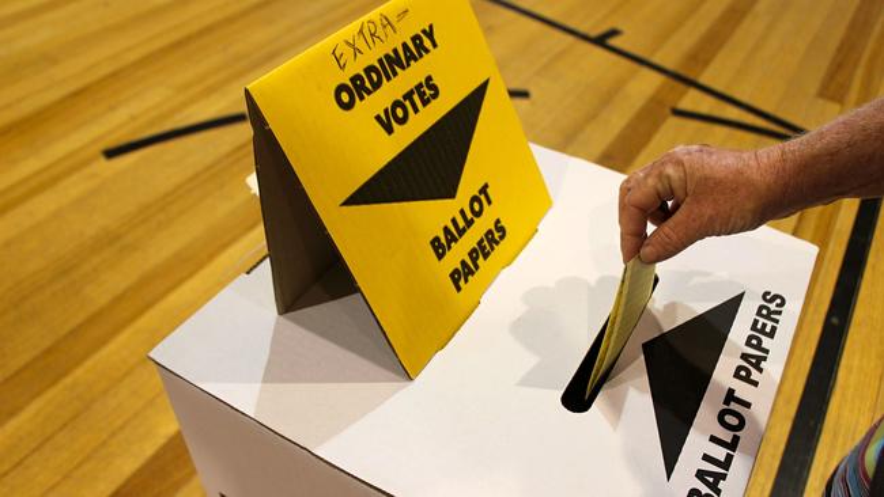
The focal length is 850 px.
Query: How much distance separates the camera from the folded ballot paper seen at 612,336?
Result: 590 mm
